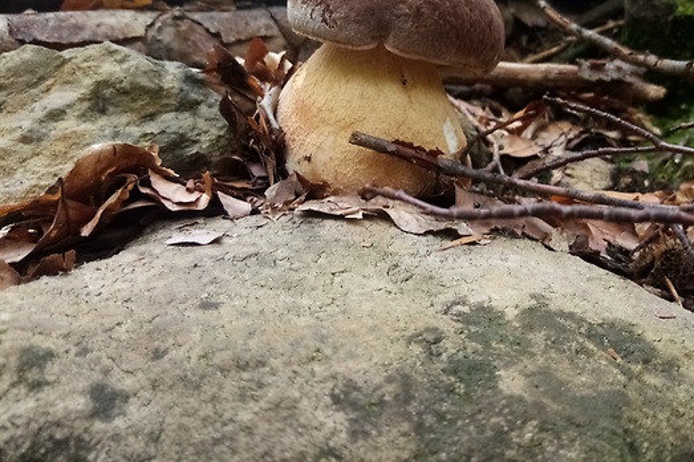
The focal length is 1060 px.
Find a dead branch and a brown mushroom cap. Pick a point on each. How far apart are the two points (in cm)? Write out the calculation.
Dead branch: pixel (569, 77), depth ≈ 61.7 cm
Brown mushroom cap: pixel (397, 0), depth ≈ 43.1 cm
Difference in the image plane ≈ 10.0 cm
Depth difference = 61.7 - 43.1 = 18.6 cm
Distance = √(difference in the image plane² + depth difference²) = √(10.0² + 18.6²) = 21.1 cm
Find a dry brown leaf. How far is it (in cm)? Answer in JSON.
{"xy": [385, 207], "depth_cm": 42.2}
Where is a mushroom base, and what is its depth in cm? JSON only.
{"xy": [366, 110], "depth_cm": 46.0}
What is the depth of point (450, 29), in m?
0.439
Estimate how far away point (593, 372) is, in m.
0.336
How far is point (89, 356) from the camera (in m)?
0.322
